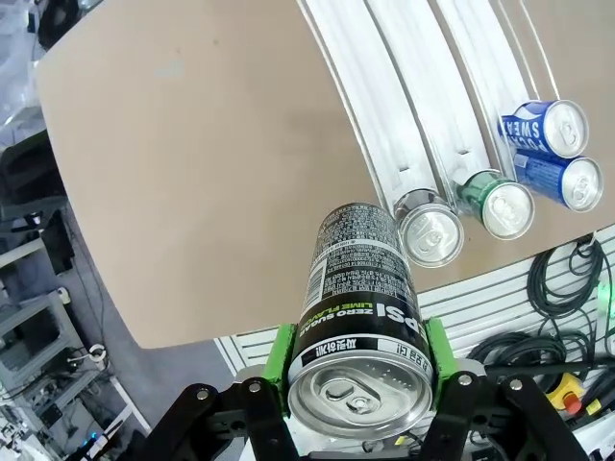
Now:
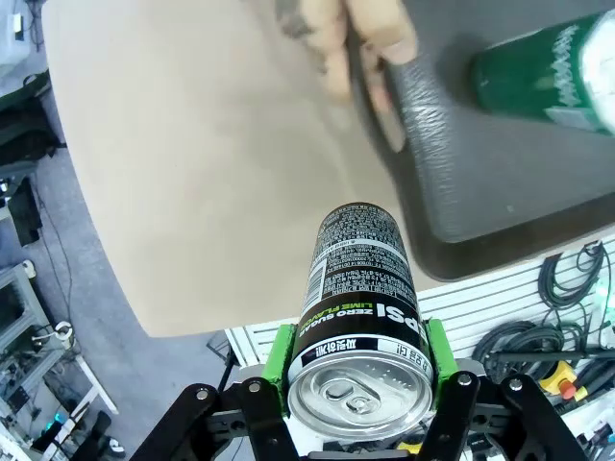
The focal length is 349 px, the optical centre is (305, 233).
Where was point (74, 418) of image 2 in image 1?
[107, 435]
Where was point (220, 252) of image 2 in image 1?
[186, 271]
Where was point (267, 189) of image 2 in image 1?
[216, 214]
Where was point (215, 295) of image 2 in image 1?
[188, 310]
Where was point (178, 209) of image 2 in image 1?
[150, 235]
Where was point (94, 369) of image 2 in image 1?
[128, 389]
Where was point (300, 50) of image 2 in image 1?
[229, 86]
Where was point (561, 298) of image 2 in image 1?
[557, 305]
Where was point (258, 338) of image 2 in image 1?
[246, 351]
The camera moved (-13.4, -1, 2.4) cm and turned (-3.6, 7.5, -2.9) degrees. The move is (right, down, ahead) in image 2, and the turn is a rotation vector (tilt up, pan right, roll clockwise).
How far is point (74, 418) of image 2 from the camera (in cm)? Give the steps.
Match in image 1: (107, 435)
Lens distortion: too large to triangulate
Depth by eye ≈ 155.7 cm
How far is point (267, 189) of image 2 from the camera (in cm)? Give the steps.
Match in image 1: (216, 214)
Lens distortion: small
Without the rotation = (216, 214) rotated by (3.6, -7.5, 2.9) degrees = (166, 185)
Parallax in x = 166 - 267 = -101 px
Pixels from centre = 166 - 305 = -139 px
Depth = (focal length · move right - pixels from centre · move ahead) / parallax = (349 · (-13.4) - (-139) · 2.4) / (-101) = (-4676.6 - (-333.6)) / (-101) = -4343 / (-101) = 43.0 cm
